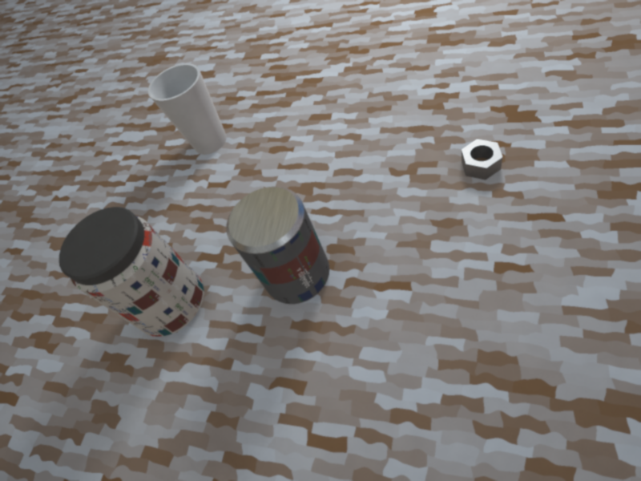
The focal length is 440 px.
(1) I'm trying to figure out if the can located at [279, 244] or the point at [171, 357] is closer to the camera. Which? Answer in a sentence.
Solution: The nearer one is the can located at [279, 244].
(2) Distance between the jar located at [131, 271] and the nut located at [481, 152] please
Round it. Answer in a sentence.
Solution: I get 15 inches.
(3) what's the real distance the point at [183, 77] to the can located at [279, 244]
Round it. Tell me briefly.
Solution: 14 inches or so.
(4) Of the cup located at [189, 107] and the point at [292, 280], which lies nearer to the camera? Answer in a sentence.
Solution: The point at [292, 280] is in front.
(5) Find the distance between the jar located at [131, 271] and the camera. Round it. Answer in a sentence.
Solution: The camera is 15 inches from the jar located at [131, 271].
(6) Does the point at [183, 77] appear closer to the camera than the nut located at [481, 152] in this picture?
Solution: No.
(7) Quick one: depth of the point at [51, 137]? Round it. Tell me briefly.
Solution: Estimated at 30 inches.
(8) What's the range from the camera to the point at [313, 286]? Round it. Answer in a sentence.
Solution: The point at [313, 286] sits about 17 inches away.
